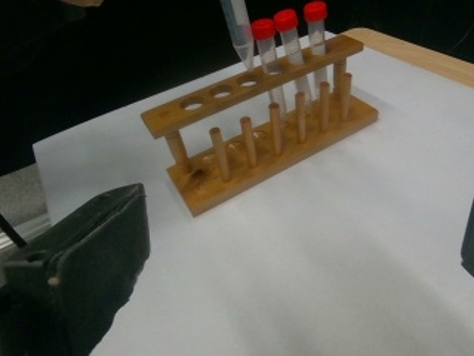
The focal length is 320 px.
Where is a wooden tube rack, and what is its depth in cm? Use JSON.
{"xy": [214, 174], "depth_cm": 32.5}
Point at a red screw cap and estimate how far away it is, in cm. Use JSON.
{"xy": [262, 25], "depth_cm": 28.4}
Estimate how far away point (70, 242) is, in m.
0.060
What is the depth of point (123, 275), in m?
0.075
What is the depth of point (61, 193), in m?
0.349
